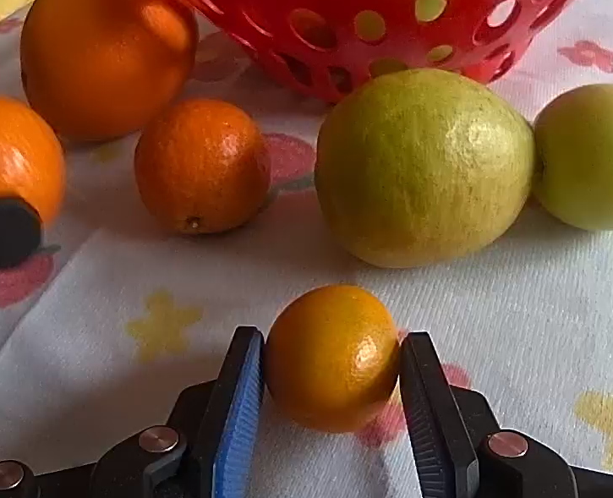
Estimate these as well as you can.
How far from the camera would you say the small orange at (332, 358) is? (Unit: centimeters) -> 10.9 cm.
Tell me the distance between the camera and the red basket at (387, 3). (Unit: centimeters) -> 14.2 cm.
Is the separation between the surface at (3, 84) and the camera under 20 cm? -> No.
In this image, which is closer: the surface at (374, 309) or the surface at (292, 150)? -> The surface at (374, 309).
